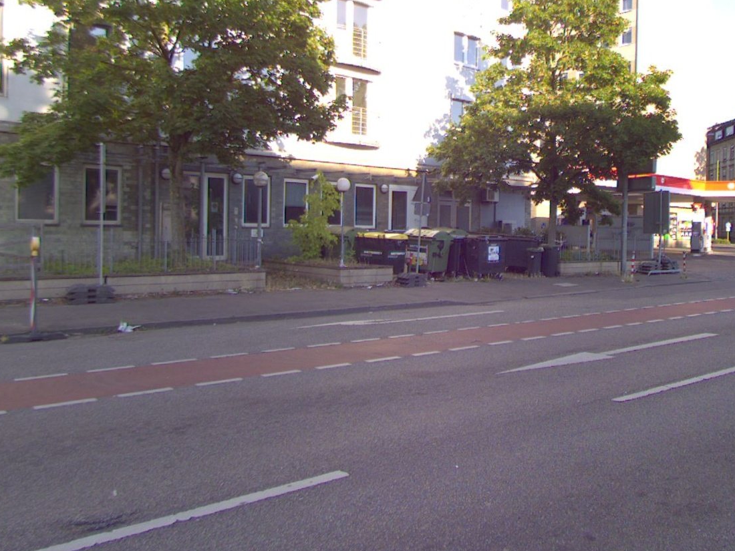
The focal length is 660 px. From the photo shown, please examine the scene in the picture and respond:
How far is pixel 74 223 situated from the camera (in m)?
18.9

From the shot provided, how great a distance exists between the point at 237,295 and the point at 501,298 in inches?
249

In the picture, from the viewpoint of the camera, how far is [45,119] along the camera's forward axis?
15861mm

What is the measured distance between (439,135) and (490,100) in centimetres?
346

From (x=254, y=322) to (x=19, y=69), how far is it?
7.97 m

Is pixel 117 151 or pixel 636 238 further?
pixel 636 238

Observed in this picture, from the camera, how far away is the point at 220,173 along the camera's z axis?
2150 cm

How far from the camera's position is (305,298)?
1478 centimetres

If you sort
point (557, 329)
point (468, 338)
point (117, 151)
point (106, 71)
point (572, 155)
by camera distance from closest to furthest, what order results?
point (468, 338), point (557, 329), point (106, 71), point (117, 151), point (572, 155)

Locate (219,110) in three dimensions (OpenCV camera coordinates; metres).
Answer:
(-3.02, -3.29, 13.78)

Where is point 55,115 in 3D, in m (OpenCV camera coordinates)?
(-7.11, -3.55, 15.68)

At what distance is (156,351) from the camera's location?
8.90 m

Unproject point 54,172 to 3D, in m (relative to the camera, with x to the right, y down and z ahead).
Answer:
(-8.40, -2.71, 18.53)

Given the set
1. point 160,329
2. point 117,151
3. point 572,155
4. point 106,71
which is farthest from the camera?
point 572,155

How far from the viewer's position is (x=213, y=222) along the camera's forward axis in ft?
76.9

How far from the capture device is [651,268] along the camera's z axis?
24.0 metres

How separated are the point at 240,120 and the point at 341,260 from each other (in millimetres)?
4738

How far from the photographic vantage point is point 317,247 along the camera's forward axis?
1919 centimetres

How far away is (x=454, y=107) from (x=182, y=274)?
19.1m

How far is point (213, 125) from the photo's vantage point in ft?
46.1

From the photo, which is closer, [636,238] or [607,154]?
[607,154]

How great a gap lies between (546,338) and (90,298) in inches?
344

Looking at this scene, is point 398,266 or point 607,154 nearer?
point 398,266
